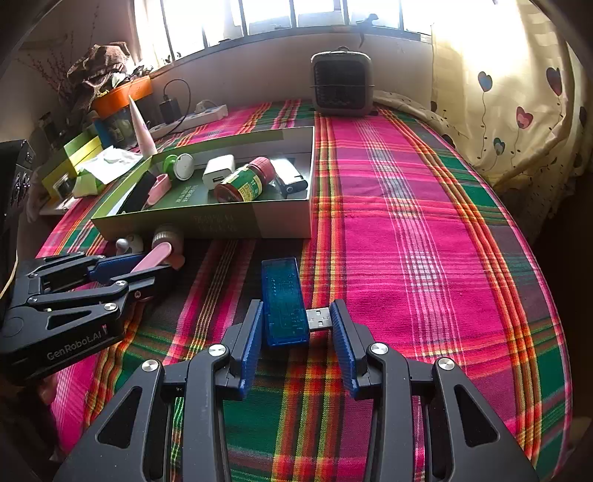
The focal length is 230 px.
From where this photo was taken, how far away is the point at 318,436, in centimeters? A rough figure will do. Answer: ~8 cm
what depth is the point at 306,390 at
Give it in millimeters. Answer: ~99 mm
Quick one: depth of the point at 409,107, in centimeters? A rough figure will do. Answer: ~38 cm
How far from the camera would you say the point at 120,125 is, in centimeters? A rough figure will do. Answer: ~50 cm
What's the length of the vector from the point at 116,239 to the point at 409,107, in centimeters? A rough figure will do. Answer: ~56 cm
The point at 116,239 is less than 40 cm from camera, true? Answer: yes
